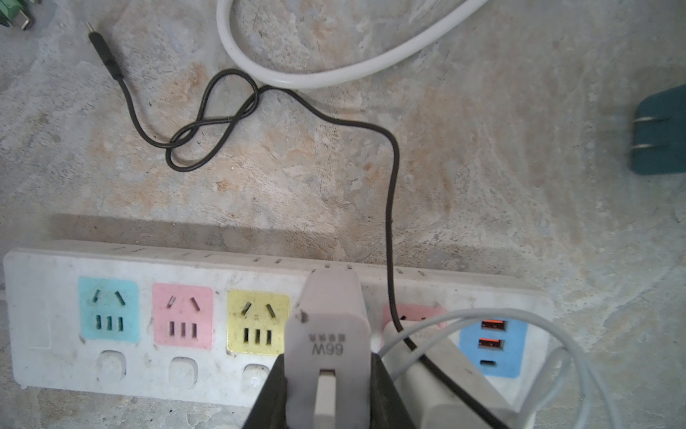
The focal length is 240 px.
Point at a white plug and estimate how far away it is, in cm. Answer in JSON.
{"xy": [331, 327], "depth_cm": 7.4}
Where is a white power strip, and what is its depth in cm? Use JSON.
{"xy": [111, 368], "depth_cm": 13.6}
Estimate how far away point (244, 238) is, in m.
0.158
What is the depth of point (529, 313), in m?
0.122
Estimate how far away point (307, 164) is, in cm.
15.1
